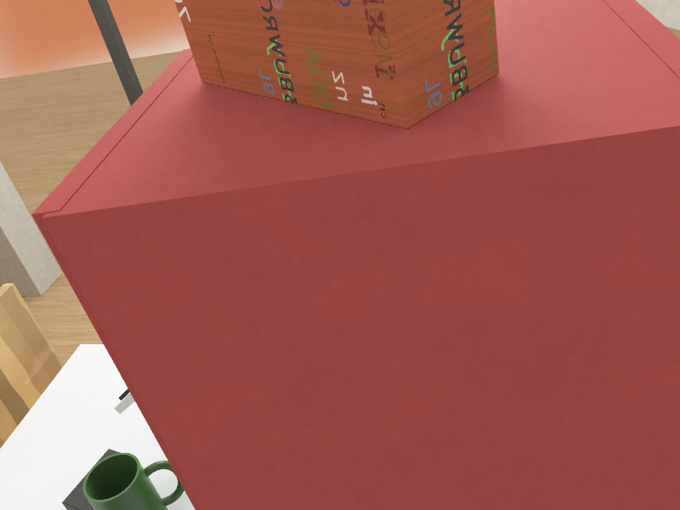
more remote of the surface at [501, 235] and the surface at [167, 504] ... the surface at [167, 504]
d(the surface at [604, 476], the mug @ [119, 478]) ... 24.4 inches
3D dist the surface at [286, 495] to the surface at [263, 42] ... 9.1 inches
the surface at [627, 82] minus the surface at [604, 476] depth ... -2.7 inches
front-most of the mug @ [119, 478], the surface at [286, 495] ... the surface at [286, 495]
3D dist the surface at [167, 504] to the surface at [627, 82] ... 28.1 inches
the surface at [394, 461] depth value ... 12.5 inches
